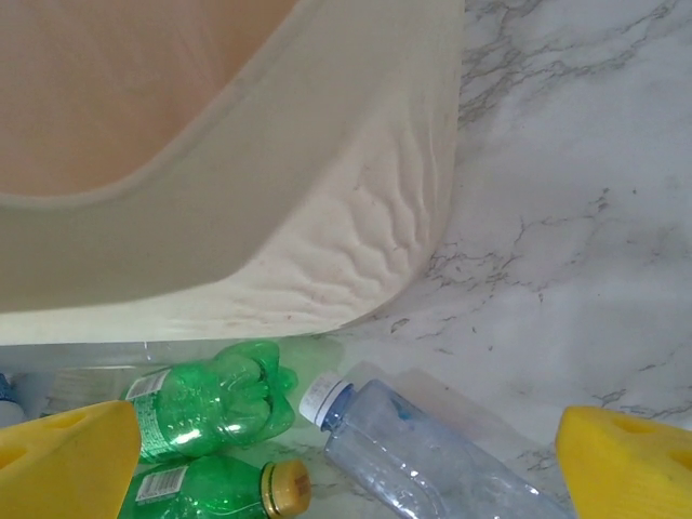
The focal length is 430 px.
<question>Verify: TCP axis passes within 2 centimeters of the bin at [357, 216].</question>
<answer>no</answer>
<question>how far forward along the gripper's axis is the bin at [357, 216] relative to the finger tips
Report lengths in cm.</question>
<answer>around 5 centimeters</answer>
